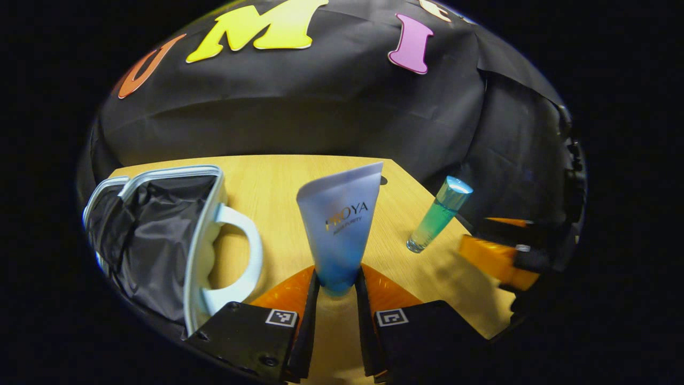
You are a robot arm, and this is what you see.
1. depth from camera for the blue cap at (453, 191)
The blue cap at (453, 191) sits about 16.7 cm away.
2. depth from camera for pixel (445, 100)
Pixel (445, 100) sits about 42.0 cm away.
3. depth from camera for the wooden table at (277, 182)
The wooden table at (277, 182) sits about 33.3 cm away.
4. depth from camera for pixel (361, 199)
Pixel (361, 199) sits about 8.1 cm away.
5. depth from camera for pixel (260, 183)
Pixel (260, 183) sits about 31.9 cm away.
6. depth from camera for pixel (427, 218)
Pixel (427, 218) sits about 21.3 cm away.
